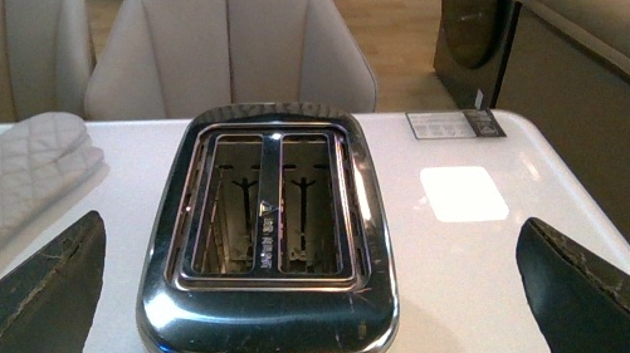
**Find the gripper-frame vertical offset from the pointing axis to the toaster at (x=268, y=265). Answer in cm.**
down 15.4

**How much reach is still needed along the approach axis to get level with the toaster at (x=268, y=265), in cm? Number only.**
13.8

